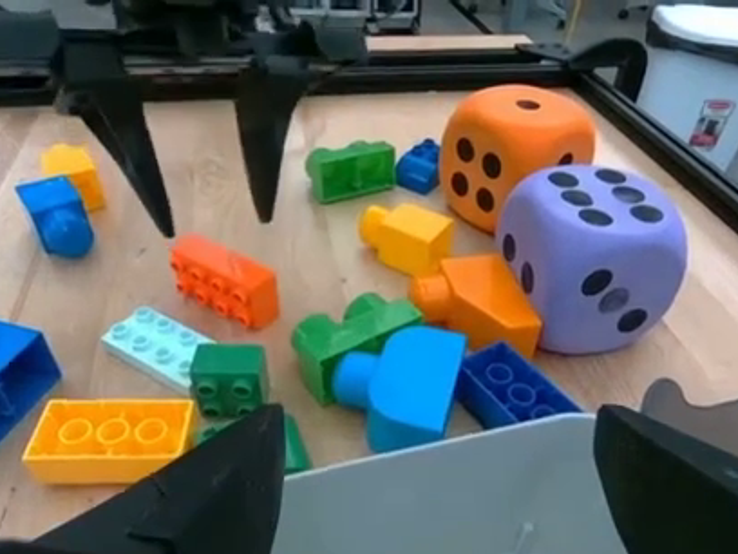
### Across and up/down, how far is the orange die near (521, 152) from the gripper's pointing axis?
right by 72 mm, up by 31 mm

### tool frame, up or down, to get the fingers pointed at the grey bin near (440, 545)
down

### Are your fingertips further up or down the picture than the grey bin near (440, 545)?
up

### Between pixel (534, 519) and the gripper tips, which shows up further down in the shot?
pixel (534, 519)

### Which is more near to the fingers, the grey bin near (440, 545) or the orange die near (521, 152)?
grey bin

